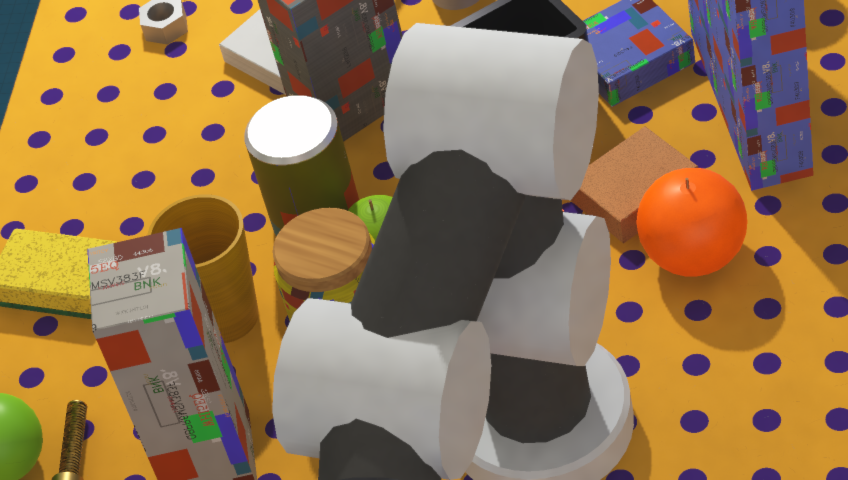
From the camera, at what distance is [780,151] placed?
1.757 meters

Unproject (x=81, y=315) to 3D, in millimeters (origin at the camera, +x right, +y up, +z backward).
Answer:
(-274, -60, -1810)

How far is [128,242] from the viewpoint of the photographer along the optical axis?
156.4 cm

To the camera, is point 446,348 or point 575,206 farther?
point 575,206

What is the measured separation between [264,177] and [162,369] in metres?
0.255

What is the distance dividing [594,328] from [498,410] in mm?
102

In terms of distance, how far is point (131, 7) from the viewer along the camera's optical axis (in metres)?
2.054

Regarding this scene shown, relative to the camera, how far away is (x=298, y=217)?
170.0cm

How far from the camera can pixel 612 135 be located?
185.0cm

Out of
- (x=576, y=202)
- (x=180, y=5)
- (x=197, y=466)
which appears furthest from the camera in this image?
(x=180, y=5)

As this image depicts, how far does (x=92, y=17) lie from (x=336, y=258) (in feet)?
1.649

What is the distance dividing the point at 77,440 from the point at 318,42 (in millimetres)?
371

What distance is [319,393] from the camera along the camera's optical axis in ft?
4.647

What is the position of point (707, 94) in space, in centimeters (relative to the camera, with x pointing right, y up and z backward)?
(23.3, 12.0, -186.2)

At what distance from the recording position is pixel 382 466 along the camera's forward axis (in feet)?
4.583

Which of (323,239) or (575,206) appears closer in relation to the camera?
(323,239)

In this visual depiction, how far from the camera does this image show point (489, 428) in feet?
5.348
